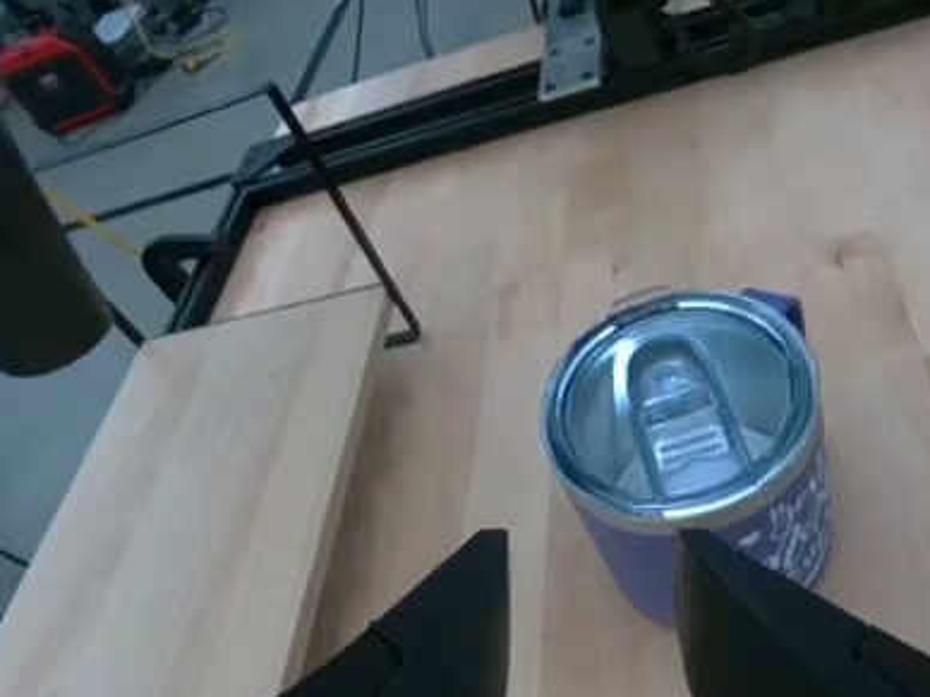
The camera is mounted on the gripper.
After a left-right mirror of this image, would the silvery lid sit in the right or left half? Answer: left
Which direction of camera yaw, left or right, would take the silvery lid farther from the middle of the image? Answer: left
